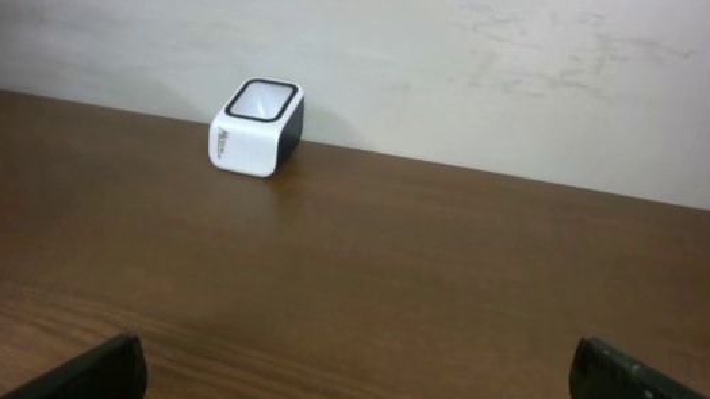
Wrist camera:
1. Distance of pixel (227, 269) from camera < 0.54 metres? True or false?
True.
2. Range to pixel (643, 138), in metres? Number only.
0.561
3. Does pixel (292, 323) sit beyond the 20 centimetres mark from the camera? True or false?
True.
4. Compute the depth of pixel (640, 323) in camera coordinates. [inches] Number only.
14.7
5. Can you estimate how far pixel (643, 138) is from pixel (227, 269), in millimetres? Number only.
533
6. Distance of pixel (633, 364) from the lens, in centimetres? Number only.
7.7
